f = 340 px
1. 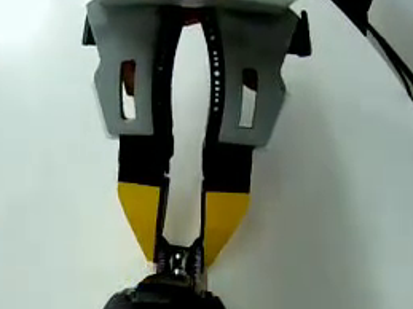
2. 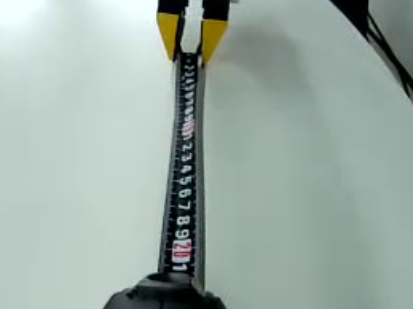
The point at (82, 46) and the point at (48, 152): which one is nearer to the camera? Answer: point at (48, 152)
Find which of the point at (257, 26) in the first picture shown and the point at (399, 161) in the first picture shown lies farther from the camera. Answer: point at (399, 161) in the first picture shown
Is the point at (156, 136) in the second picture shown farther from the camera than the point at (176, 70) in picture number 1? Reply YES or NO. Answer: NO.
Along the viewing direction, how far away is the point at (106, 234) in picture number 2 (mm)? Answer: 187
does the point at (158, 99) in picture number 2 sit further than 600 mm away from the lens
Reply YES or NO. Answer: NO.
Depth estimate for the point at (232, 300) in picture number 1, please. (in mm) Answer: 165
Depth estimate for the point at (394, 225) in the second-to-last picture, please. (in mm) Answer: 206
